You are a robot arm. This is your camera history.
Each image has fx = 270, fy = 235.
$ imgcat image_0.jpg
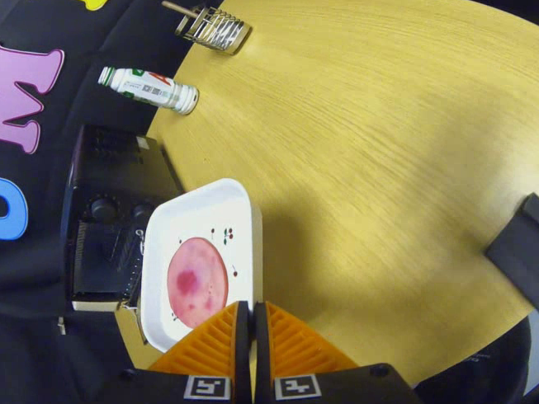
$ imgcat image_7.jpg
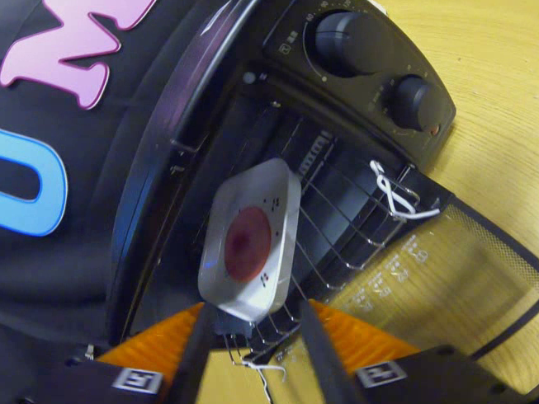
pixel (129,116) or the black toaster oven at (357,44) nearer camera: the black toaster oven at (357,44)
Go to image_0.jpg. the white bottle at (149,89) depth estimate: 40.0 cm
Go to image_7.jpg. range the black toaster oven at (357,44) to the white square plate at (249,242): 19.0 cm
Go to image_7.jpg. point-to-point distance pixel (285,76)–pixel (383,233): 13.3 cm
